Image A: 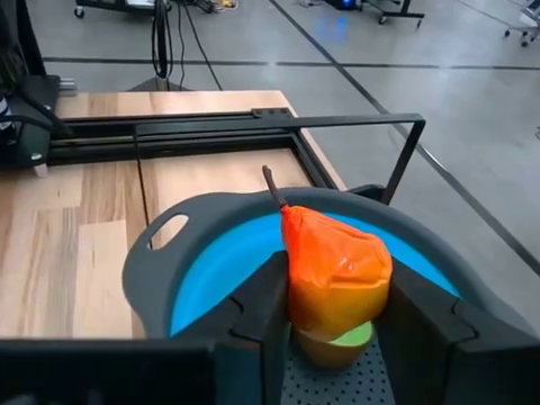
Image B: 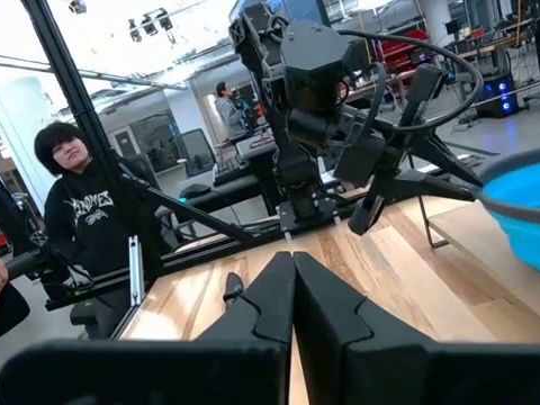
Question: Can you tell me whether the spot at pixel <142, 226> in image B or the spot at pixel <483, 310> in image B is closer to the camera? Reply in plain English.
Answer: The spot at pixel <483, 310> in image B is closest.

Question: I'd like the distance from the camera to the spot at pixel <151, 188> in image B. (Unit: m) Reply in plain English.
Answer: That's 0.79 m.

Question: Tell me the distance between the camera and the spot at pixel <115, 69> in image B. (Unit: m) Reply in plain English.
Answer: 4.57 m, roughly.

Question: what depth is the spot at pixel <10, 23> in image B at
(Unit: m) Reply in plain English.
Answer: Roughly 3.49 m from the viewpoint.

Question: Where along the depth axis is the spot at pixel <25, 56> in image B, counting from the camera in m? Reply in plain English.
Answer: 3.66 m from the camera.

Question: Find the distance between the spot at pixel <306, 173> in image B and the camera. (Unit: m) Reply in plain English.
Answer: 0.75 m or so.

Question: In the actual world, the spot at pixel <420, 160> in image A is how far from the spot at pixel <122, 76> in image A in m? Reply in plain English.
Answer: I'd say 1.96 m.

